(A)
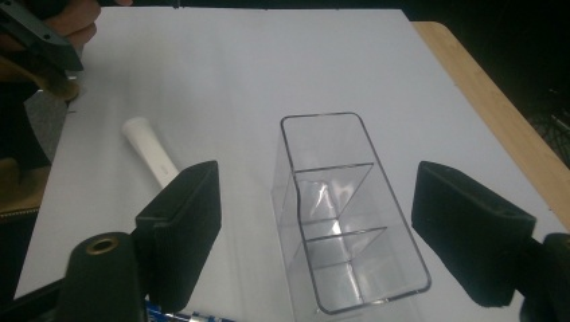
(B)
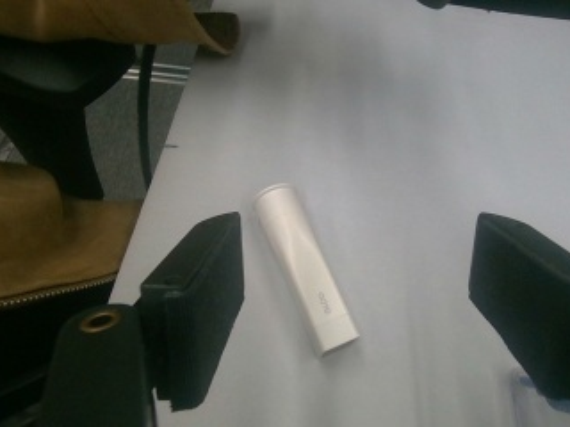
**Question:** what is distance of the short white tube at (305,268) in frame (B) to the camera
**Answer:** Maybe 18.9 centimeters.

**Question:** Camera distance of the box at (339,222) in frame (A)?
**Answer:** It's roughly 27.7 centimeters from the lens.

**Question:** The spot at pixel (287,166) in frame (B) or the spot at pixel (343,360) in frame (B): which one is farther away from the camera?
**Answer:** The spot at pixel (287,166) in frame (B), I'd say.

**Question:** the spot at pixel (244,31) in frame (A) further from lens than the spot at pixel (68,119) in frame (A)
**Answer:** Yes

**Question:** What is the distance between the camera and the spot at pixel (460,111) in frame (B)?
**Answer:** Around 28.3 centimeters.

